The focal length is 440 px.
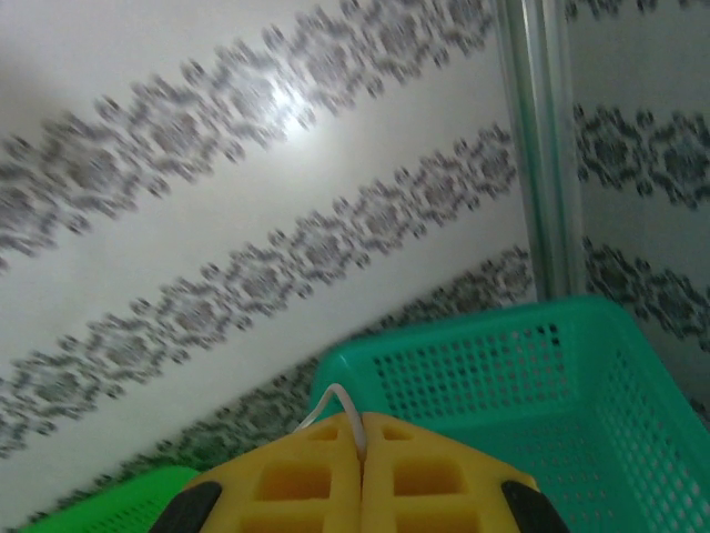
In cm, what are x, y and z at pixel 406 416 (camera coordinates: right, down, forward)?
(5.1, 14.4, 43.2)

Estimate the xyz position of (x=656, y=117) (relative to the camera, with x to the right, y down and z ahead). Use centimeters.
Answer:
(21.0, -10.7, 30.1)

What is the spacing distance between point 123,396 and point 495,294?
0.373 metres

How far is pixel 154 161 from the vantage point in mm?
303

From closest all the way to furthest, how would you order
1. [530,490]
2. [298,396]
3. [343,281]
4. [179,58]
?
1. [530,490]
2. [179,58]
3. [343,281]
4. [298,396]

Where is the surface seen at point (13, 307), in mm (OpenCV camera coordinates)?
(-243, 26, 307)

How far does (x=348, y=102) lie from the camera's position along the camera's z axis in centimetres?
33.4

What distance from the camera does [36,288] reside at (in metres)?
0.308

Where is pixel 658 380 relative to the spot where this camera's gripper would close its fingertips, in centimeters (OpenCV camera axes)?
(19.8, 3.6, 18.9)

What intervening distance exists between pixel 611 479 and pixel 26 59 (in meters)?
0.495

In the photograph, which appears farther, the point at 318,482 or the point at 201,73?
the point at 201,73

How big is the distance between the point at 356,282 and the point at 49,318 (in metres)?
0.244

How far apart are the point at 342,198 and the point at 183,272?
14.0cm

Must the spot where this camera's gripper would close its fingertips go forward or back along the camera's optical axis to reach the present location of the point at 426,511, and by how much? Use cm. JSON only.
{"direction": "back", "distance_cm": 3.5}

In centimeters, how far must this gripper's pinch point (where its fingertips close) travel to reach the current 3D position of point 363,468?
2.6

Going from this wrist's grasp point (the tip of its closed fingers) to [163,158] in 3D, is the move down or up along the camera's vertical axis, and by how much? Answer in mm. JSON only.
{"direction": "up", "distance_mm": 114}

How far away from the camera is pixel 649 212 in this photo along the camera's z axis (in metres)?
0.344

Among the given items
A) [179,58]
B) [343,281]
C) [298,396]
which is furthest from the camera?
[298,396]

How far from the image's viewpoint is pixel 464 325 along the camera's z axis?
0.383m

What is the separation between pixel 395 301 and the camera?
429 millimetres

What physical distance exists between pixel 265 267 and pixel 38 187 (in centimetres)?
16.5

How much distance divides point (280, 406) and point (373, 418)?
14.48 inches

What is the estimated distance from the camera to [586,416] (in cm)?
38.0

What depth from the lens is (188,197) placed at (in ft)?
1.051

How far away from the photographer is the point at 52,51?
0.849 ft

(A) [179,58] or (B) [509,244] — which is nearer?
(A) [179,58]

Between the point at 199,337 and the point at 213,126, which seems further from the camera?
the point at 199,337
